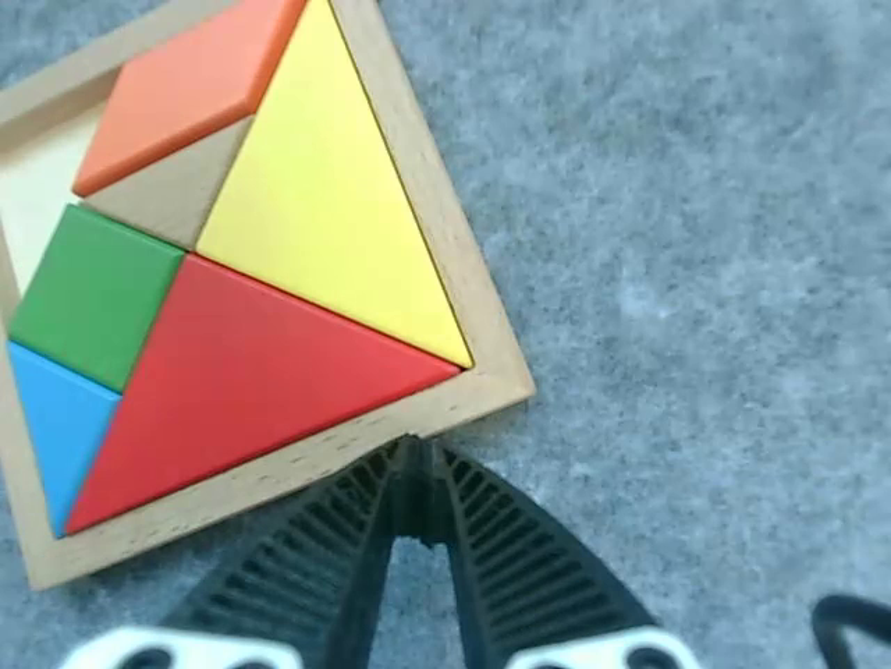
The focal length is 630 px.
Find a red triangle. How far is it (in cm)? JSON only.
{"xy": [245, 368], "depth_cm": 13.7}
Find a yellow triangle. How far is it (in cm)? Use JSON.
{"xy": [311, 215], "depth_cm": 13.9}
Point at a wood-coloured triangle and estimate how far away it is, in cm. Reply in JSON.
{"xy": [164, 198], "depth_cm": 14.4}
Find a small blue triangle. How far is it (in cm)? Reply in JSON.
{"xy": [70, 410], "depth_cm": 14.2}
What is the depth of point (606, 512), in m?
0.13
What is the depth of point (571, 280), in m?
0.14
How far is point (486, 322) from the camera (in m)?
0.13
